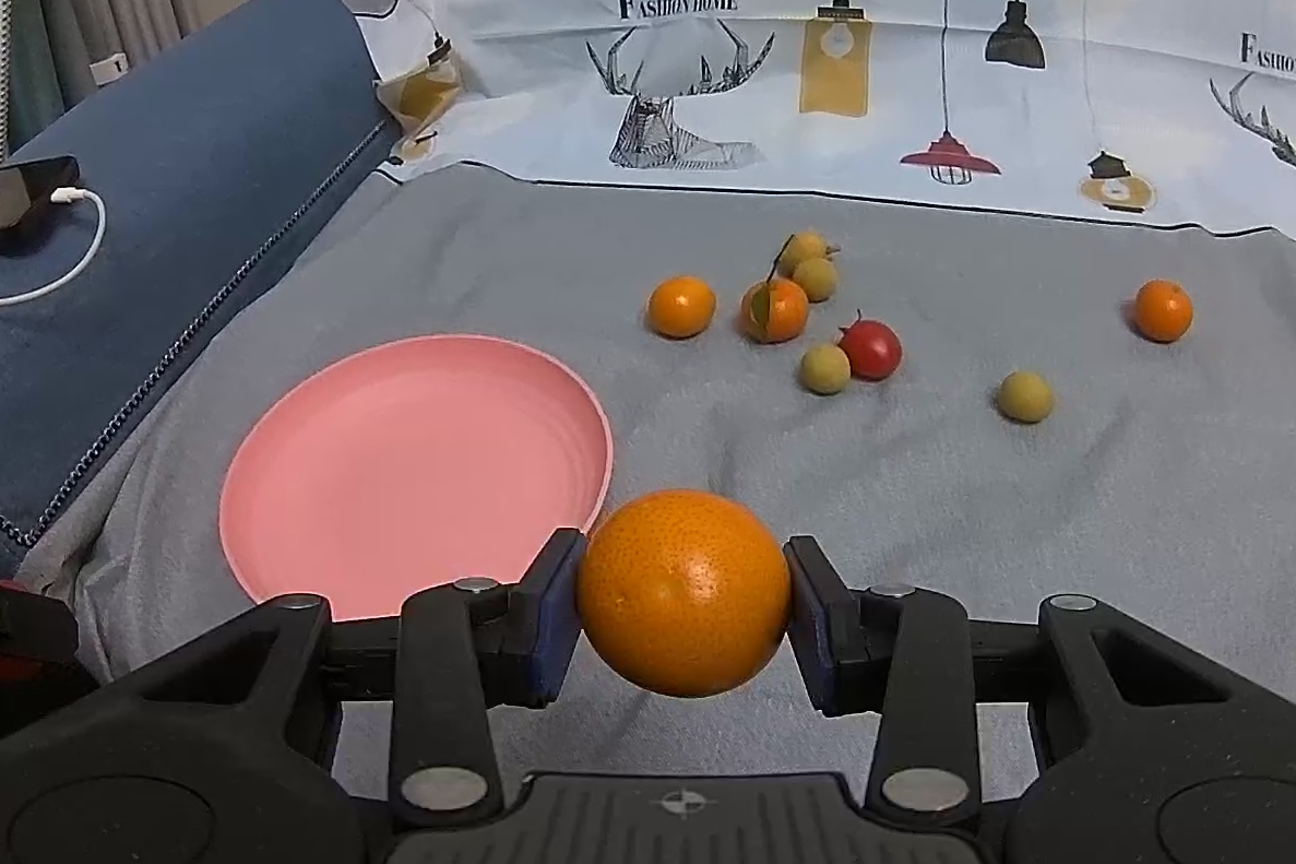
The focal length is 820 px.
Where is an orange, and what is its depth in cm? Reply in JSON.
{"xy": [685, 582], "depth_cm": 11.8}
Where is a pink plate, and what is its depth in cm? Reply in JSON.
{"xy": [418, 464], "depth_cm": 40.1}
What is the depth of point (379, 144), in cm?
68.2
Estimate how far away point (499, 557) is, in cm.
35.6
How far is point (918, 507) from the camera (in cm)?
36.8
